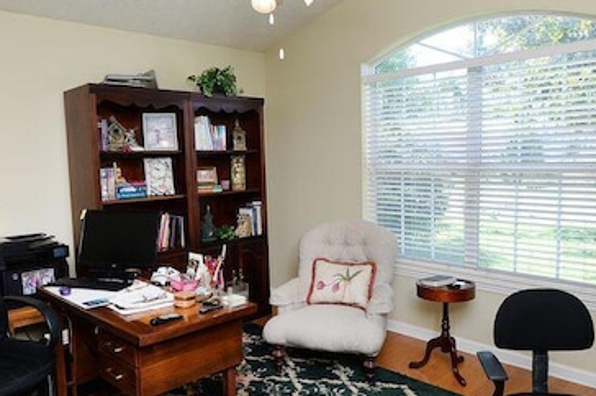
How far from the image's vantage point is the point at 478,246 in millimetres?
3609

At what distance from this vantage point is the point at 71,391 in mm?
2964

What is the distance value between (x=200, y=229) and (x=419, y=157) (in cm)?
184

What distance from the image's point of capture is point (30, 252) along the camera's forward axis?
10.3ft

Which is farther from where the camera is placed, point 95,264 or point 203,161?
point 203,161

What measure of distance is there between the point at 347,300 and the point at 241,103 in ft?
6.27

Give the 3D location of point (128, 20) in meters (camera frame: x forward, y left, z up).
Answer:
(3.75, 1.26, 1.32)

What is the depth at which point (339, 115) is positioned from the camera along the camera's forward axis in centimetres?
426

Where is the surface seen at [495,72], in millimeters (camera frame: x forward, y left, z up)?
(3416, -1349, 855)

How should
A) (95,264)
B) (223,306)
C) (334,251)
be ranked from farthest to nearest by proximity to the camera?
(334,251) → (95,264) → (223,306)

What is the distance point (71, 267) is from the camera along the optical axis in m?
3.73

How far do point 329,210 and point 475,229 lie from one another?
1281mm

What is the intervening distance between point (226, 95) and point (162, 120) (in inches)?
23.0

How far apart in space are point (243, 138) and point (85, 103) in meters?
1.53

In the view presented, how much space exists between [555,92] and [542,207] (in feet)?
2.41

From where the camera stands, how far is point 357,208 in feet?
13.8

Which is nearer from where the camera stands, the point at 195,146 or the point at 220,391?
the point at 220,391

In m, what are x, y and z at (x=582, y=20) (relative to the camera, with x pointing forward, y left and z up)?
(3.02, -1.72, 1.07)

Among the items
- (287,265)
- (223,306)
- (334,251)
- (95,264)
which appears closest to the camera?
(223,306)

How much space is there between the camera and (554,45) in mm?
3118

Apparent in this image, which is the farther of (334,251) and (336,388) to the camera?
(334,251)

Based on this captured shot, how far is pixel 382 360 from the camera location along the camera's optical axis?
3.52 meters

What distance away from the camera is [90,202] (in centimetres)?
349
